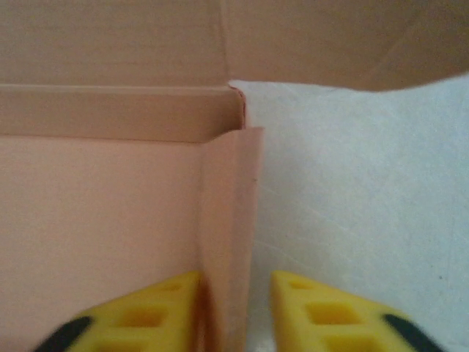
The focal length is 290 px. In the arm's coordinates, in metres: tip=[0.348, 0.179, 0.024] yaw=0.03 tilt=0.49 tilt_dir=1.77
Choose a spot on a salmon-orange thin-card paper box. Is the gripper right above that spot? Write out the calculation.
Salmon-orange thin-card paper box: at (130, 148)
Spot straight below the gripper: (235, 285)
Offset right in the image ≈ -0.039 m
Offset up in the image ≈ 0.047 m
Image right, in the arm's axes = (cos(yaw), sin(yaw)) = (cos(0.03), sin(0.03)) = (1.000, 0.030)
Image up, in the arm's axes = (-sin(yaw), cos(yaw)) = (-0.030, 1.000)
Move = offset right · image right + offset up · image up = -0.039 · (1.000, 0.030) + 0.047 · (-0.030, 1.000) = (-0.040, 0.046) m
Goal = tip + move = (0.348, 0.179) + (-0.040, 0.046) = (0.308, 0.225) m
Length of the move = √((-0.040)² + 0.046²) = 0.061 m
Lined up (within 0.02 m)? 0.061 ≥ 0.02, so no
